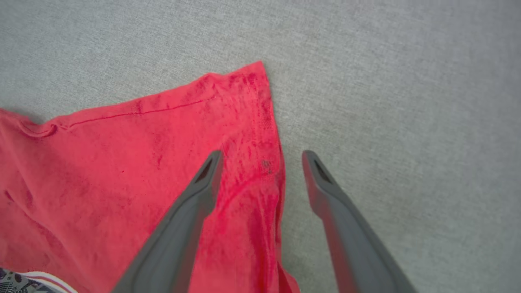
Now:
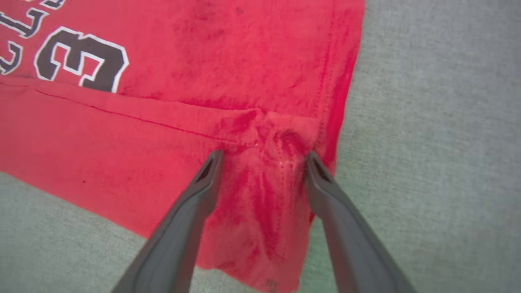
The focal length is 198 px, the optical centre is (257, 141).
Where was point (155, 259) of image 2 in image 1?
on the gripper
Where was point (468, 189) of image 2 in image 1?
out of view
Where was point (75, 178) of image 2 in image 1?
hidden
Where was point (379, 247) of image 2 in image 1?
on the gripper
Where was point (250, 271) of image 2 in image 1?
out of view
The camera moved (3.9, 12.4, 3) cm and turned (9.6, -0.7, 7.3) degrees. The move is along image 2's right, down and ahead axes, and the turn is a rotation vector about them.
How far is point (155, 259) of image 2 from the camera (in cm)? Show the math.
In image 1: it moves with the camera, so can't triangulate
Depth by eye: about 5.6 cm
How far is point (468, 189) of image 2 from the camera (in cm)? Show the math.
In image 1: out of view, so can't triangulate
Depth by eye: about 10.0 cm
